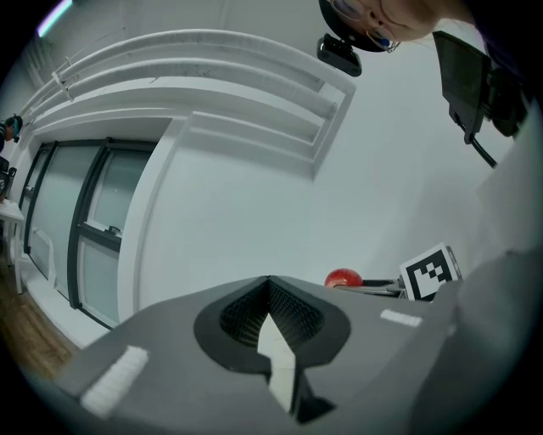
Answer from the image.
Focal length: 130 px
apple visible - True
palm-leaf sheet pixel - No palm-leaf sheet in view
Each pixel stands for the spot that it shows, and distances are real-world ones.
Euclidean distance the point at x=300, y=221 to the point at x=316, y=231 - 112 mm
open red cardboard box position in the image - Not in frame
